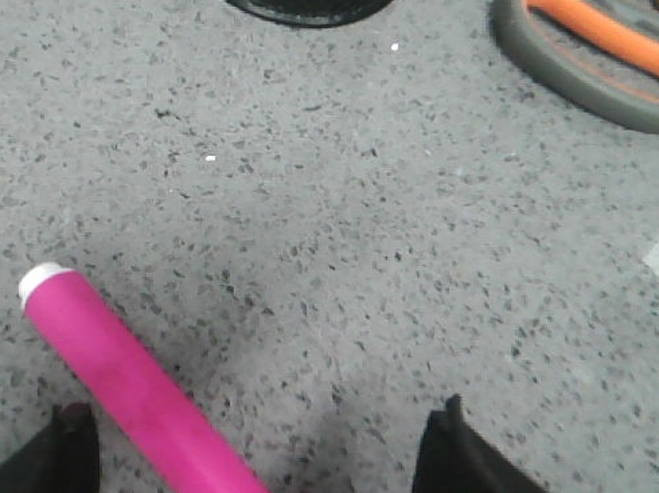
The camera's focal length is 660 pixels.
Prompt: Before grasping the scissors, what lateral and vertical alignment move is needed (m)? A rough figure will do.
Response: Approximately 0.12 m right and 0.07 m up.

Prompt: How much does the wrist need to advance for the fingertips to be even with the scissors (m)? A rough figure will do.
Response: The scissors: 0.12 m.

